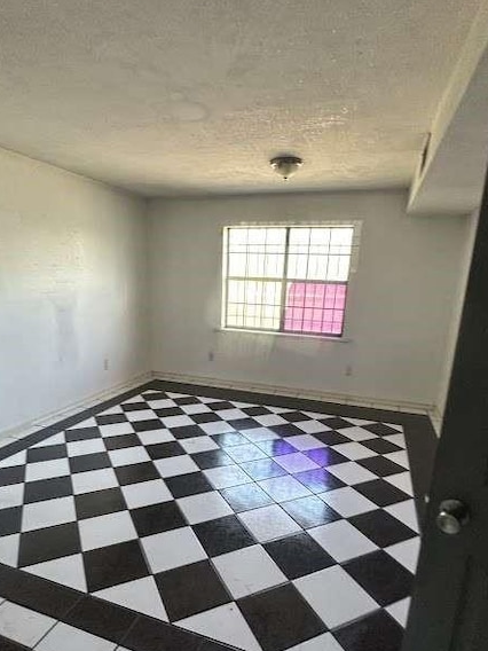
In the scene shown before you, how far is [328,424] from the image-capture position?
389 cm

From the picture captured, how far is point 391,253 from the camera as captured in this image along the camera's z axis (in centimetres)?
445

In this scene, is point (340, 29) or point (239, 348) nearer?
point (340, 29)

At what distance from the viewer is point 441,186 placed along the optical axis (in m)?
2.99

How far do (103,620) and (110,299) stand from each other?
11.8 feet

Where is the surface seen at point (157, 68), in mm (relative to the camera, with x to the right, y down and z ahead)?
(-393, -1114, 1919)

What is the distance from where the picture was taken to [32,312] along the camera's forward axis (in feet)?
11.6

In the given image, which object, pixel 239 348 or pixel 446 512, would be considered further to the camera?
pixel 239 348

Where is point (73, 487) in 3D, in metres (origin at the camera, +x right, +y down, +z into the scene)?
(-1.16, 1.12, 2.47)

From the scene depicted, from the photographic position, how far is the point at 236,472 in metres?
2.79

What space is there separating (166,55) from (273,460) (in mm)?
2574

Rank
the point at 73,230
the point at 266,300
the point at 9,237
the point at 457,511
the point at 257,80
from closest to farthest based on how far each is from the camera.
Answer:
the point at 457,511
the point at 257,80
the point at 9,237
the point at 73,230
the point at 266,300

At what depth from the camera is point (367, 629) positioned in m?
1.50

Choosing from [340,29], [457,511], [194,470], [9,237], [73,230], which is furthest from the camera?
[73,230]

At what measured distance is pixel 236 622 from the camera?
4.90 feet

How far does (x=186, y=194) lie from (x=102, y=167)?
1279 millimetres

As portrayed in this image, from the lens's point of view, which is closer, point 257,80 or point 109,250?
point 257,80

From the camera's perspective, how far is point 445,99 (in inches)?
82.6

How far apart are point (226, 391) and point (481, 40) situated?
4.03 meters

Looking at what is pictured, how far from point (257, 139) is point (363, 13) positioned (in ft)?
4.54

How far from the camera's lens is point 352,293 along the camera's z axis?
4.62 metres

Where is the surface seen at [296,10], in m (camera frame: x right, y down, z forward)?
(0.17, -1.06, 1.53)

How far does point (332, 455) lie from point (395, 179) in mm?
2632
